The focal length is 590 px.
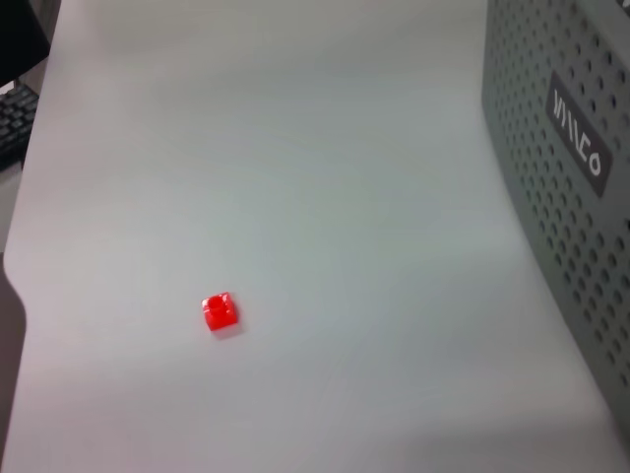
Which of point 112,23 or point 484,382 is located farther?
point 112,23

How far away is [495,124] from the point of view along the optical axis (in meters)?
0.351

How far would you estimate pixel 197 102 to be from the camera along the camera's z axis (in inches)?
17.63

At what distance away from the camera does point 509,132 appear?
32.2 centimetres

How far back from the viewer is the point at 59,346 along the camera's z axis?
0.330 meters

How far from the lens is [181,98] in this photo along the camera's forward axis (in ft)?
1.489

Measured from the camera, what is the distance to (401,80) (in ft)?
1.415

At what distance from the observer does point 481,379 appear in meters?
0.285

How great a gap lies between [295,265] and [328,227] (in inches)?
1.28

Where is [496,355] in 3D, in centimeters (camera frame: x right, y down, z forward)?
(8.5, 5.6, 29.1)

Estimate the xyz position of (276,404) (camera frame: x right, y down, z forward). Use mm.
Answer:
(-22, 80, 291)

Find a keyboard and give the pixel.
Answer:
(13, 118)

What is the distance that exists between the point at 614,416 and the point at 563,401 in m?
0.021

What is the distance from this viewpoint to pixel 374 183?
14.65 inches

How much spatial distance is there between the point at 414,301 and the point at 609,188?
0.404 ft

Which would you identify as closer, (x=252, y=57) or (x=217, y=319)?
(x=217, y=319)

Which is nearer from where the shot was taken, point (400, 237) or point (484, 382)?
point (484, 382)

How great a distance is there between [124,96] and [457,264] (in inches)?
11.55
